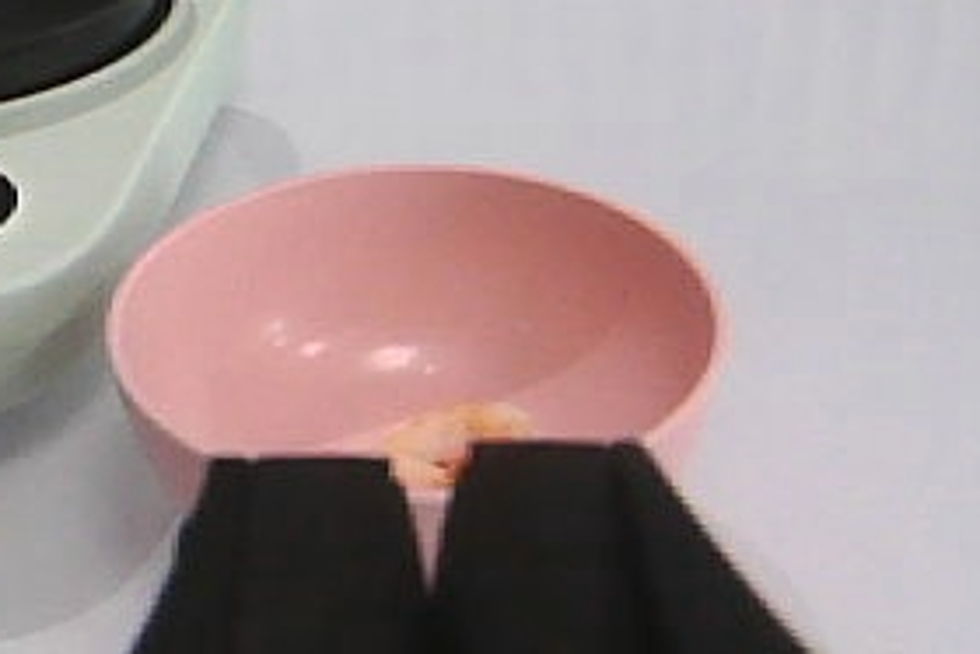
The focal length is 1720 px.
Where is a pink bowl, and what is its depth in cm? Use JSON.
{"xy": [323, 309], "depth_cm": 42.0}
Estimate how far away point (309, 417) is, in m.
0.406
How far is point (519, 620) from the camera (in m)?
0.094
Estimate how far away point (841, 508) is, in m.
0.402
